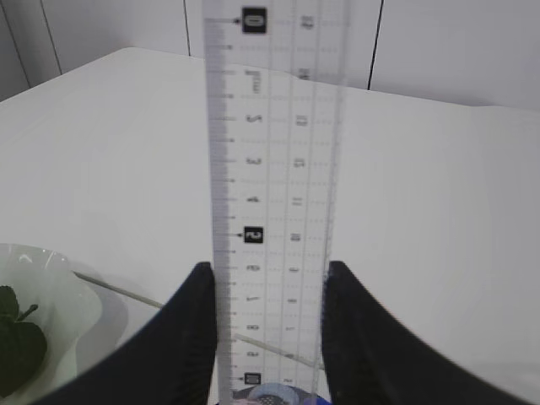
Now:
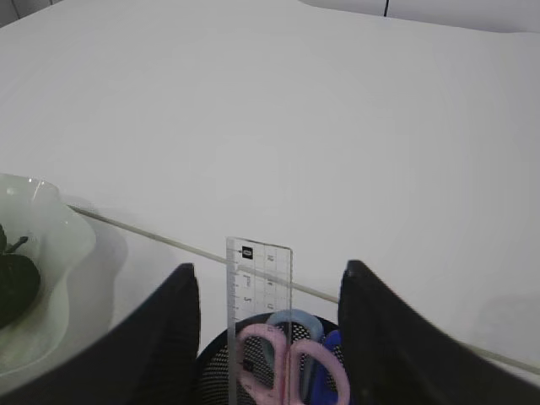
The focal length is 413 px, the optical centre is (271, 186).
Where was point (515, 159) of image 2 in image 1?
[489, 229]
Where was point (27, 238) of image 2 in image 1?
[37, 306]
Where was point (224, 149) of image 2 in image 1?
hidden
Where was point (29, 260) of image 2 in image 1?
[37, 327]
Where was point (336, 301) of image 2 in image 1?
[324, 369]
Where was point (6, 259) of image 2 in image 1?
[17, 327]
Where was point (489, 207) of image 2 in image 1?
[466, 276]
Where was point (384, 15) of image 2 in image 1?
[368, 88]
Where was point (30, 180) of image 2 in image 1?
[44, 251]
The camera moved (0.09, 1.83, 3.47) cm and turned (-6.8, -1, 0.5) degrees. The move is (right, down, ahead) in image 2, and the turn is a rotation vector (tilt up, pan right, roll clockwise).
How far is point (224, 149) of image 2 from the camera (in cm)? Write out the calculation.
Same point in image 1: hidden, so can't triangulate
Depth ≈ 44.3 cm
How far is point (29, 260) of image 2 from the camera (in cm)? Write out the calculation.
Same point in image 1: (37, 327)
Lens distortion: small
Without the rotation = (37, 327) rotated by (6.8, 1, -0.5) degrees = (55, 275)
Shift in x = 55 - 29 = 26 px
Pixels from centre = 55 - 271 = -216 px
Depth = (focal length · move right - pixels from centre · move ahead) / shift = (413 · 0.09 - (-216) · 3.47) / 26 = (37.17 - (-749.52)) / 26 = 786.69 / 26 = 30.3 cm
